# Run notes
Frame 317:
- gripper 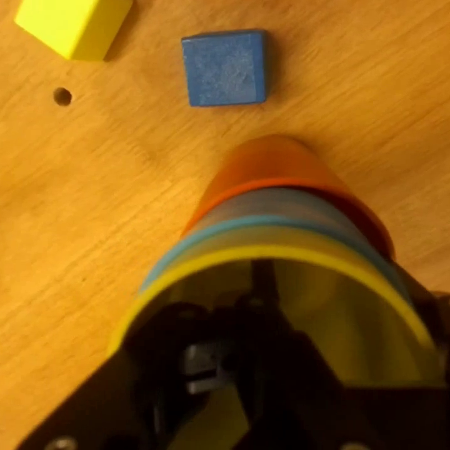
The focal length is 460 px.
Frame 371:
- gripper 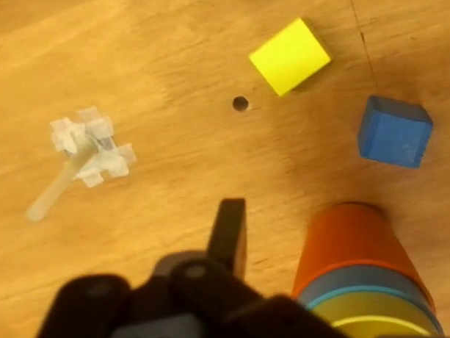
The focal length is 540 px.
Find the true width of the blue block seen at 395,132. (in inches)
Approx. 1.5 inches
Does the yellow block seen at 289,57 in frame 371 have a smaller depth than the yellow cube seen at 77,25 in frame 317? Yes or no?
No
